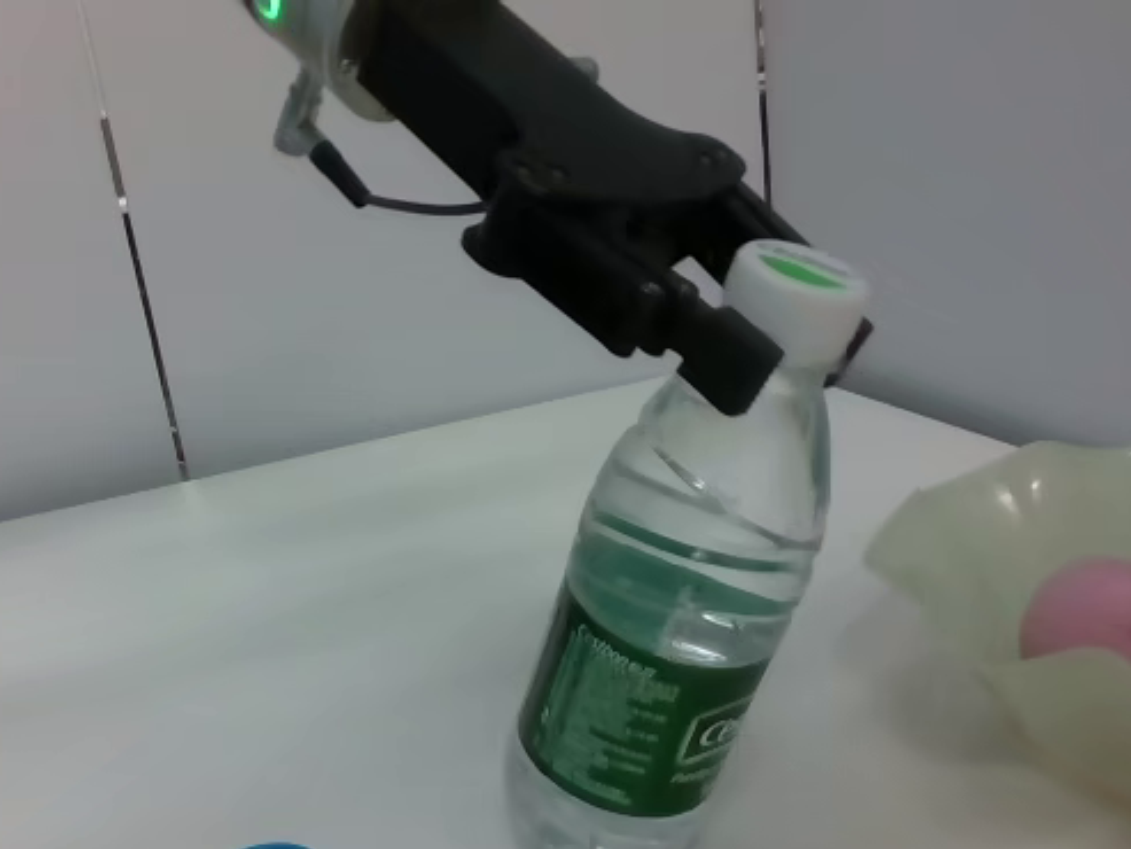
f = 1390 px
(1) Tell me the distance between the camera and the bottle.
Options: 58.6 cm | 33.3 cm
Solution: 33.3 cm
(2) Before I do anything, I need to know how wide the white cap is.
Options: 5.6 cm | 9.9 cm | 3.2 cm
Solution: 3.2 cm
